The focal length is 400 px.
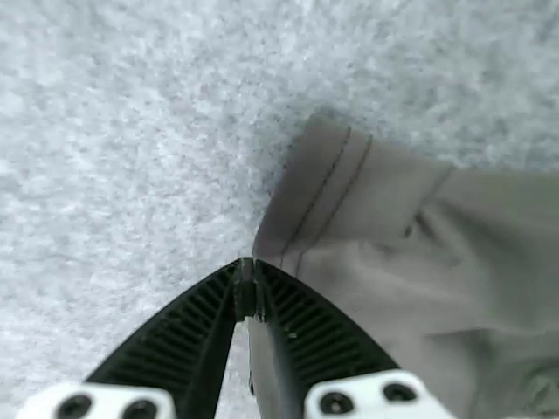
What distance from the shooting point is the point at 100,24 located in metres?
0.10

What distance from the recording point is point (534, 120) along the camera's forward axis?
12.0 cm

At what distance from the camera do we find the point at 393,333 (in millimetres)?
161

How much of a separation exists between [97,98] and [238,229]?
0.06 meters

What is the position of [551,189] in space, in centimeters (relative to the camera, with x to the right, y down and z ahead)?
(9.1, -0.5, 12.9)

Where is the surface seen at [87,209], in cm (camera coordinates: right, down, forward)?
(-6.2, 0.1, 13.5)

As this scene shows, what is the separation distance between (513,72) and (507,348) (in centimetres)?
11.9

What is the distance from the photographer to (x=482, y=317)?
154 mm

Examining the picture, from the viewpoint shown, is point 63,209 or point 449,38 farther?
point 63,209

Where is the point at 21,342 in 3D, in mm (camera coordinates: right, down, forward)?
(-113, 62, 181)

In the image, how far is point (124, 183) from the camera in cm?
12.9

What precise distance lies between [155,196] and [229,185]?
25mm

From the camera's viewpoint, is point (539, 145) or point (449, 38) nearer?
point (449, 38)

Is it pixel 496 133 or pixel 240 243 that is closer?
pixel 496 133

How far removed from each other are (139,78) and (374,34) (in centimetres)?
6.3

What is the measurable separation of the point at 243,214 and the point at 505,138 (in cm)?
8.7

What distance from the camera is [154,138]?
0.390ft

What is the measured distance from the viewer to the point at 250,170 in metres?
0.13

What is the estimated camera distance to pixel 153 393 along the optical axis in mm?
74

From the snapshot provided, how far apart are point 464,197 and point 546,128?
3.1 cm

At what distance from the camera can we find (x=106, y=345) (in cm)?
18.4
